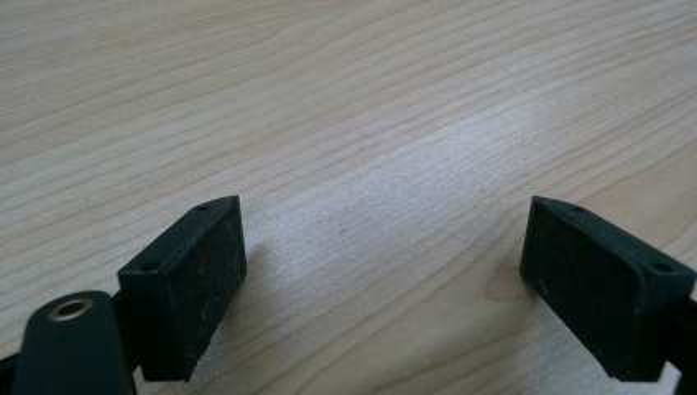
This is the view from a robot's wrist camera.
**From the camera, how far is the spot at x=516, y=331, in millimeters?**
Roughly 96 mm.

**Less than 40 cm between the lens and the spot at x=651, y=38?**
Yes.

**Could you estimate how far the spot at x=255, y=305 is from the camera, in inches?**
Roughly 3.9 in.

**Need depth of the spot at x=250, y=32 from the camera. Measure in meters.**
Roughly 0.153 m.

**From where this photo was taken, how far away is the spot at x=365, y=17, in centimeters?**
Roughly 15.7 cm.

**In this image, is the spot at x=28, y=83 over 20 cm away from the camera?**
No.

